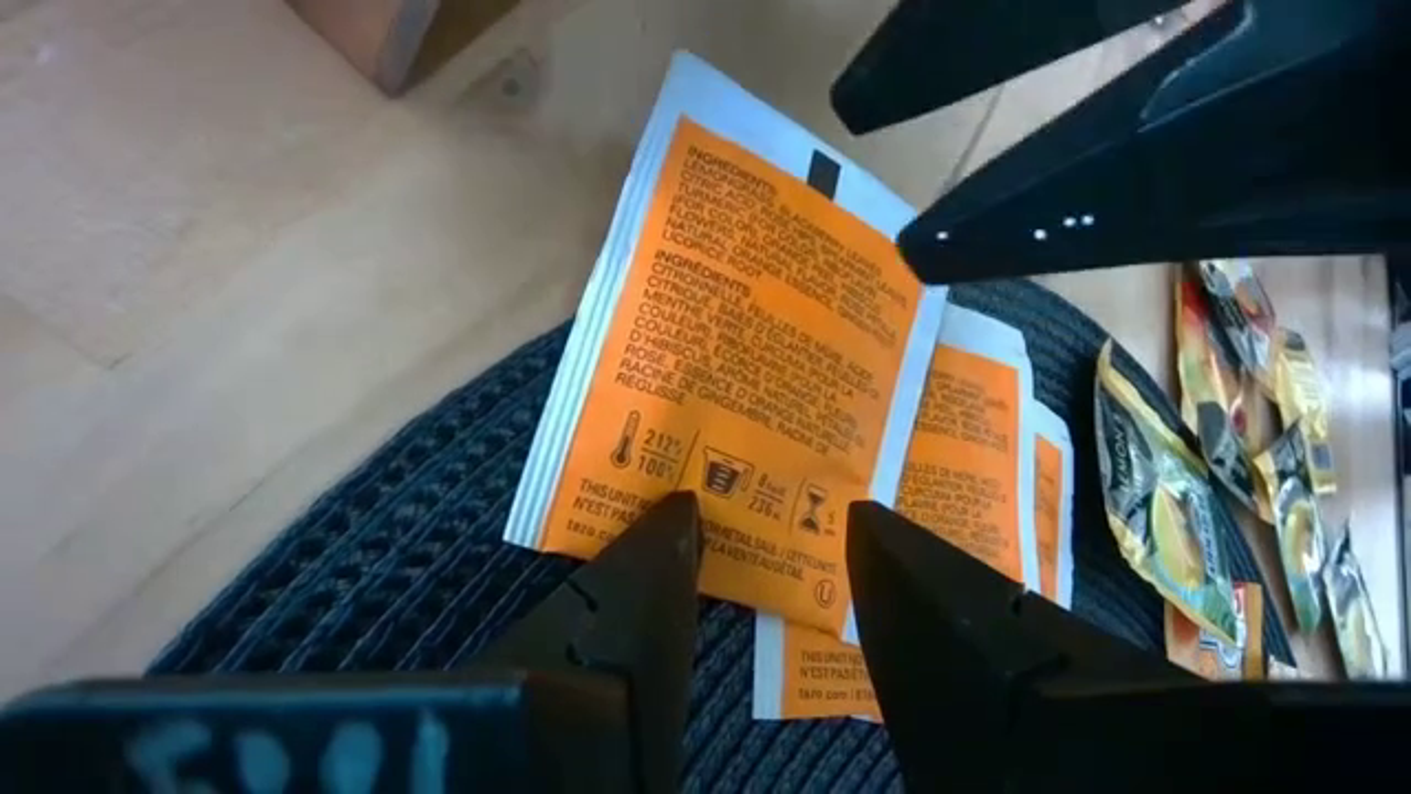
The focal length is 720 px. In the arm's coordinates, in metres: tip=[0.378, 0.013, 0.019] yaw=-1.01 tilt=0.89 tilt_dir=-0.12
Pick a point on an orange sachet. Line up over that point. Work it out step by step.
Orange sachet: at (739, 365)
Going straight down, the gripper lands at: (763, 530)
Gap right in the picture ≈ -0.008 m
Gap up in the picture ≈ 0.025 m
Picture right, in the arm's axes = (cos(yaw), sin(yaw)) = (cos(-1.01), sin(-1.01)) = (0.532, -0.847)
Picture up, in the arm's axes = (-sin(yaw), cos(yaw)) = (0.847, 0.532)
Move = gap right × picture right + gap up × picture up = -0.008 × (0.532, -0.847) + 0.025 × (0.847, 0.532) = (0.017, 0.020) m
New position = tip + move = (0.378, 0.013) + (0.017, 0.020) = (0.395, 0.033) m
Length of the move = √(0.017² + 0.020²) = 0.026 m
Lined up to begin with (within 0.02 m)? 0.026 ≥ 0.02, so no
